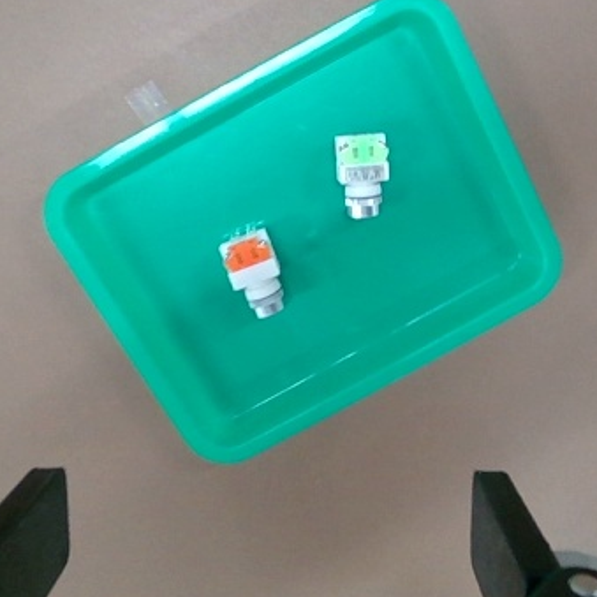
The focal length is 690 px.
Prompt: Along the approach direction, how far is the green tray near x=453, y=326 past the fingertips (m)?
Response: approximately 0.378 m

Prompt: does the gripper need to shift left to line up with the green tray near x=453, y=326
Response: no

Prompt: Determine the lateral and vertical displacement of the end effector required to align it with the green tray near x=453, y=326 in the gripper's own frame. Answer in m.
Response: right: 0.120 m; down: 0.050 m

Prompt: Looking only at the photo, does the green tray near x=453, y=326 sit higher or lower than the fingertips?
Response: higher

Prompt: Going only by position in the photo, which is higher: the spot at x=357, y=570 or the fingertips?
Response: the fingertips

